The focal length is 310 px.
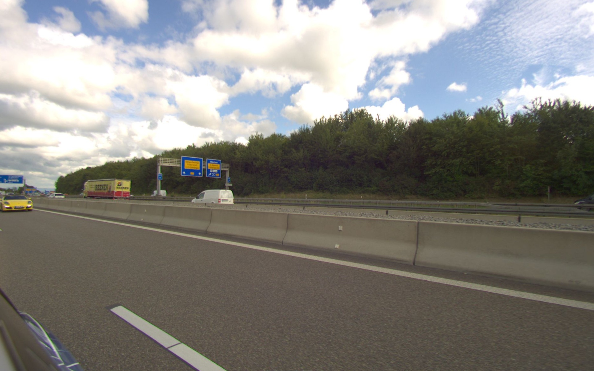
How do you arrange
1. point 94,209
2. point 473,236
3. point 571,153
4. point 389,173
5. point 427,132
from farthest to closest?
point 389,173 → point 427,132 → point 571,153 → point 94,209 → point 473,236

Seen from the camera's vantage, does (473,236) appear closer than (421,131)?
Yes

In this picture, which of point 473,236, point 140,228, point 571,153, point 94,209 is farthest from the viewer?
point 571,153

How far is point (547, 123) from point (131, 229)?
49.2 m

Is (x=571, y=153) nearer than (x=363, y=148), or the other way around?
(x=571, y=153)

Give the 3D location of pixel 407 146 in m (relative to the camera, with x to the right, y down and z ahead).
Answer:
(18.17, -5.90, 48.59)

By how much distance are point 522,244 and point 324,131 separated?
58075 mm

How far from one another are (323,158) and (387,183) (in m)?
15.8

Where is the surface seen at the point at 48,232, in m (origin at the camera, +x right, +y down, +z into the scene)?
(-9.09, 1.75, 11.49)

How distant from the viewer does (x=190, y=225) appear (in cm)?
1125

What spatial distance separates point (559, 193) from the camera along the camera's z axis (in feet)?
122

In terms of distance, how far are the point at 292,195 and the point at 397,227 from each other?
5768 centimetres

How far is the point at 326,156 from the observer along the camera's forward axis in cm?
6561

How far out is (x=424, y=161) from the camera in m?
50.2

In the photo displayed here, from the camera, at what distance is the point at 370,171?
54.9 metres

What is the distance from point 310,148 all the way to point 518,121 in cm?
3515

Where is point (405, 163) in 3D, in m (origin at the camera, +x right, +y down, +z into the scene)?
(17.52, -3.18, 47.80)

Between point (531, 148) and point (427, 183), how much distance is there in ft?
43.8

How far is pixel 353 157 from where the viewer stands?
54360mm

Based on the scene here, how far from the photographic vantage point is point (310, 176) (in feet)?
206

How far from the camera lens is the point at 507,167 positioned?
136ft

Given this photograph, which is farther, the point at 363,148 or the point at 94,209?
the point at 363,148

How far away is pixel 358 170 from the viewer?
2170 inches
